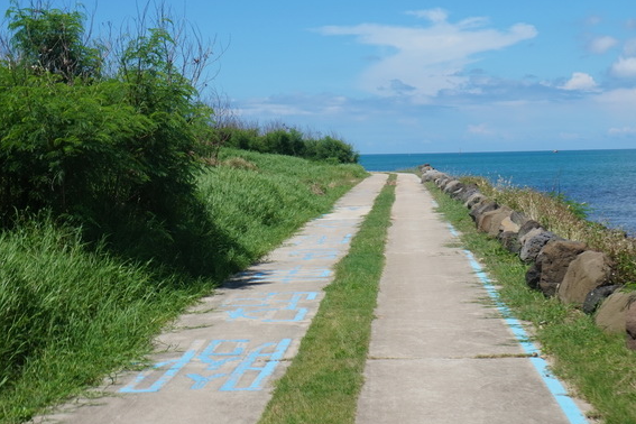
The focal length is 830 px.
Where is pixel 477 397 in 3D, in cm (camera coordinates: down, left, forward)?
(146, -125, 654)

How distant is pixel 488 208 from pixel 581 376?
12.8 m

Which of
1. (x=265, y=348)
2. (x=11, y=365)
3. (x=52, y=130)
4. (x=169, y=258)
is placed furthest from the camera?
(x=169, y=258)

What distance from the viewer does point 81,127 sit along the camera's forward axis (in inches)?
406

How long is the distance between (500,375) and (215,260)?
716cm

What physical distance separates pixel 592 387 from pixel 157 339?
4588mm

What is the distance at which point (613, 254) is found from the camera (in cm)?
1106

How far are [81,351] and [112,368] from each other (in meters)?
0.41

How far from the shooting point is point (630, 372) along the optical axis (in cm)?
692

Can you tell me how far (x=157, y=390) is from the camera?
6.97 metres

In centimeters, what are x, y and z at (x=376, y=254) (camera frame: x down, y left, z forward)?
(78, -108, 1538)

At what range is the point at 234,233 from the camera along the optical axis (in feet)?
54.2

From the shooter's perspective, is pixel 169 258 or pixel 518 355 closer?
pixel 518 355

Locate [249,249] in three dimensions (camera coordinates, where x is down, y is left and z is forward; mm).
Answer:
(713, 1297, 15659)

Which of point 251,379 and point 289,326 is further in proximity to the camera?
point 289,326

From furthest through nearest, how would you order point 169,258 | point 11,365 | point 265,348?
point 169,258
point 265,348
point 11,365

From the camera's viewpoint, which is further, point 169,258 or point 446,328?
point 169,258

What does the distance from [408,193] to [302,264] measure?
21920 mm

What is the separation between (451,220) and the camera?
2242cm

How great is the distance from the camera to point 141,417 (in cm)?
620

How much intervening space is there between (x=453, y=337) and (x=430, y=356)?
89cm

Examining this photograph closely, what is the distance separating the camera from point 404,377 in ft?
23.4

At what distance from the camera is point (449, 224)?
837 inches
